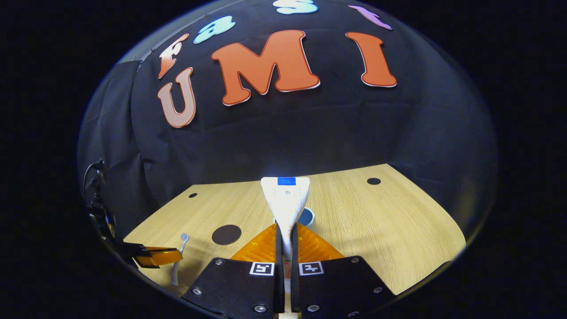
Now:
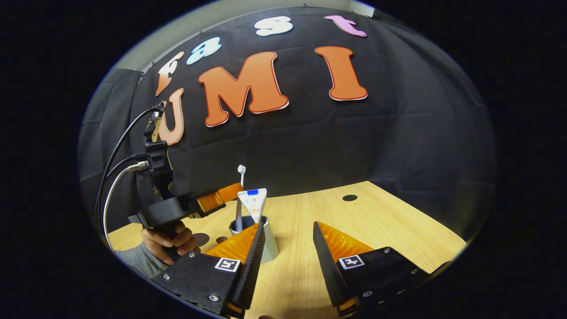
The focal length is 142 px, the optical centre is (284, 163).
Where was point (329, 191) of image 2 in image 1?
[351, 172]
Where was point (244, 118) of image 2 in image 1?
[269, 96]
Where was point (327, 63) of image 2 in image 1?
[359, 48]
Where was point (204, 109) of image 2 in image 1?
[220, 87]
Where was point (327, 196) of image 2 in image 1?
[351, 178]
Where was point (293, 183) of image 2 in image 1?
[318, 164]
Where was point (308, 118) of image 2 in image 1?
[338, 100]
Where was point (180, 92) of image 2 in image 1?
[189, 71]
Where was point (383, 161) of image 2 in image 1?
[402, 148]
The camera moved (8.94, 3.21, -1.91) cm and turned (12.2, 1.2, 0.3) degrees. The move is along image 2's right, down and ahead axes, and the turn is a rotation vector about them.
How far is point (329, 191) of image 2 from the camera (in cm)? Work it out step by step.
In image 1: (351, 172)
Lens distortion: too large to triangulate
Depth by eye ≈ 53.7 cm
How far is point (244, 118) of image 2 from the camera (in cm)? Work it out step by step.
In image 1: (269, 96)
Lens distortion: too large to triangulate
Depth by eye ≈ 50.2 cm
